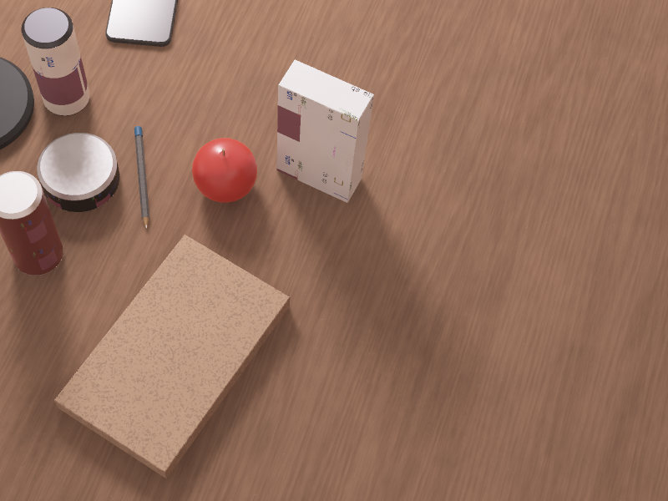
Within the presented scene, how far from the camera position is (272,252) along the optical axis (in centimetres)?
121.2

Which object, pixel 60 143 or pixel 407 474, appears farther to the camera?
pixel 60 143

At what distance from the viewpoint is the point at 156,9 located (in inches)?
52.72

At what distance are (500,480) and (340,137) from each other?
378 millimetres

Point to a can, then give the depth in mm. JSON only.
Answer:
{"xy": [78, 172], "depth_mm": 1203}

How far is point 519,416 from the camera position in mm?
1144

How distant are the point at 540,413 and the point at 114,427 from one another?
0.428 metres

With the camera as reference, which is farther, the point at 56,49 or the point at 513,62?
the point at 513,62

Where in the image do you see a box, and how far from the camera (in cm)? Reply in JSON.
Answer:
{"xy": [173, 355], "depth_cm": 112.7}

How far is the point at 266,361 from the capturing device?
1.156m

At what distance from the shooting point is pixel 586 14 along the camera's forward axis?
138.1 cm

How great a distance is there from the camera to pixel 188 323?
3.751 ft

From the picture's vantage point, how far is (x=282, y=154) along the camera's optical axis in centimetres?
122.0

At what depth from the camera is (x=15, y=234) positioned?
109.6 cm

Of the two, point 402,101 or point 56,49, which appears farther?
point 402,101

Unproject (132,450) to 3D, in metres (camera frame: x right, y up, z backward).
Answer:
(-0.194, -0.193, -1.081)

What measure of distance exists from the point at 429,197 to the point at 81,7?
479mm

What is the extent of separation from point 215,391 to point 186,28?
0.467 metres

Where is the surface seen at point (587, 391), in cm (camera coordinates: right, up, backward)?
(26.2, -14.5, -116.0)
